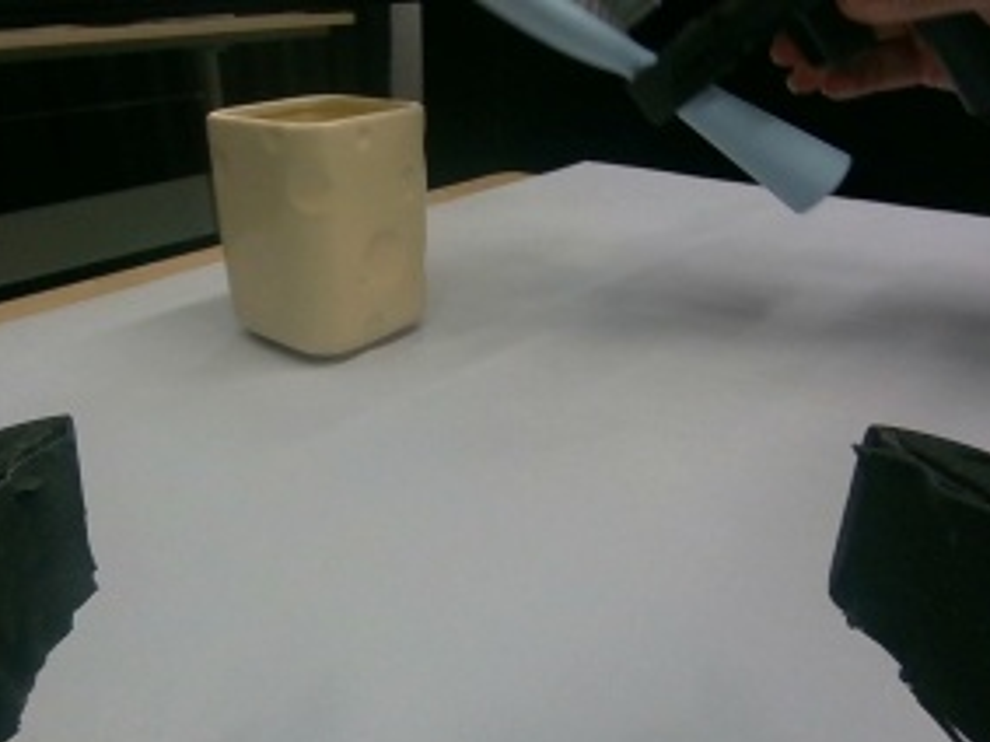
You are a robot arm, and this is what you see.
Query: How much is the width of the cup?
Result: 10.1 centimeters
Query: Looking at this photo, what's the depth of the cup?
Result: 32.5 centimeters
